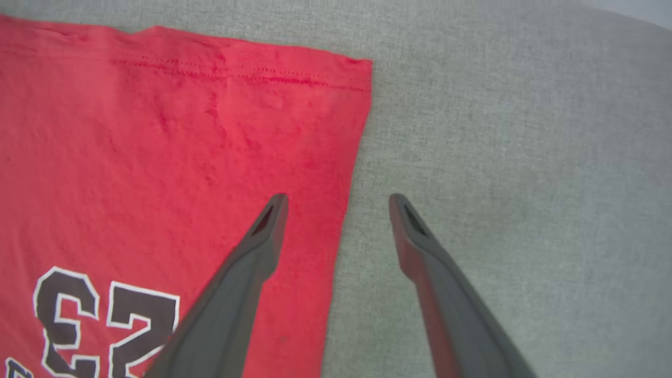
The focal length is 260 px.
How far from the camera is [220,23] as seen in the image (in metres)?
0.151

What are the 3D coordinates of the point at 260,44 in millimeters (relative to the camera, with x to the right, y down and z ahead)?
(-45, -85, 152)

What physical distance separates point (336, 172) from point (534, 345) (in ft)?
0.620

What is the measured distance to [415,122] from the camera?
0.157 meters

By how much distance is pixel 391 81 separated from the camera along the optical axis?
15.5cm

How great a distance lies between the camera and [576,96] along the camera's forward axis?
162 millimetres

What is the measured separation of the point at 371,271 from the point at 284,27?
0.160 metres

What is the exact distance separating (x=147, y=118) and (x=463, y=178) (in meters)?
0.196

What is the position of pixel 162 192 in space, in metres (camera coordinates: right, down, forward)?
(-0.105, 0.004, 0.154)

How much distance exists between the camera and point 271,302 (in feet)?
0.534

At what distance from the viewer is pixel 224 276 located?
0.071 metres

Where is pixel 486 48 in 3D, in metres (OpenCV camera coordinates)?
(0.095, -0.087, 0.158)

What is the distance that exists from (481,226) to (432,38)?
0.122 meters

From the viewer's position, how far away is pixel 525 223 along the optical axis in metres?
0.165

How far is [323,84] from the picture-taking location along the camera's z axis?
154mm

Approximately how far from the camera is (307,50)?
0.153 m

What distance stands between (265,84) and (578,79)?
203mm

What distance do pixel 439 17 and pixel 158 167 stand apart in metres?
0.197
